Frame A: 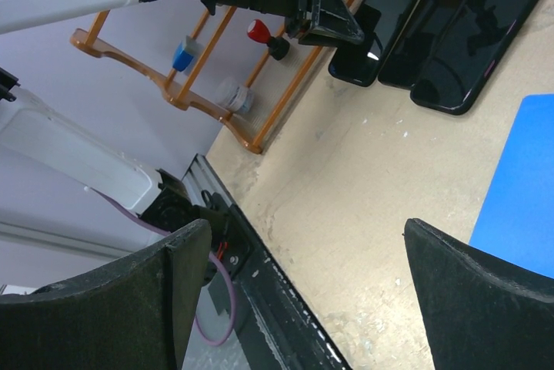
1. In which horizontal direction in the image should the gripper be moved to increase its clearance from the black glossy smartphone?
Left.
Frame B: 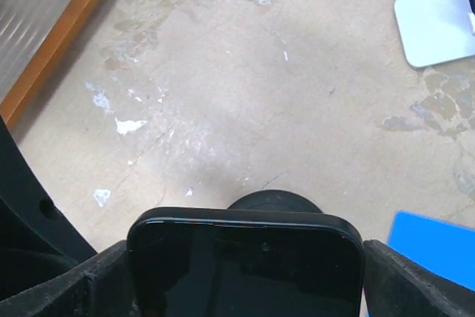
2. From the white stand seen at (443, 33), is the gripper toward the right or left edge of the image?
Left.
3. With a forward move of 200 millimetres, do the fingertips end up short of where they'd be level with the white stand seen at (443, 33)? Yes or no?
Yes.
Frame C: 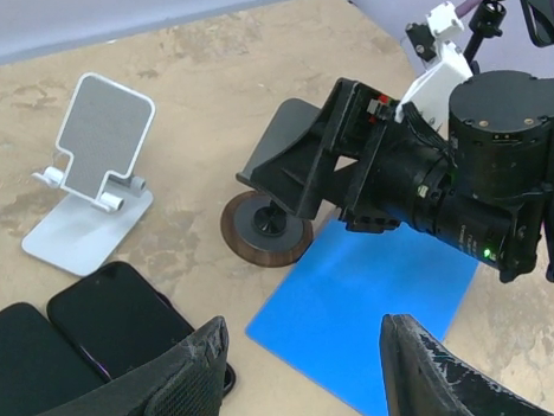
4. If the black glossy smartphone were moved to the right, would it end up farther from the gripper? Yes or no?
No.
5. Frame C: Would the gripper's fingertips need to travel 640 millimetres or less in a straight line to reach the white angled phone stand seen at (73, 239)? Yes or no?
Yes.
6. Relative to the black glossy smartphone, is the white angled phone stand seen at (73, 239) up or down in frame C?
Up.
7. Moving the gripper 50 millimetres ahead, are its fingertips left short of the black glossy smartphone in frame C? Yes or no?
Yes.
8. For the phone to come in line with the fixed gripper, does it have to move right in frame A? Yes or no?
No.
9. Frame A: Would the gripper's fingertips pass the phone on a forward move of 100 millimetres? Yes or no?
No.
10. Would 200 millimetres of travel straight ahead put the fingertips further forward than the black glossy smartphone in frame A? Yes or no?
No.
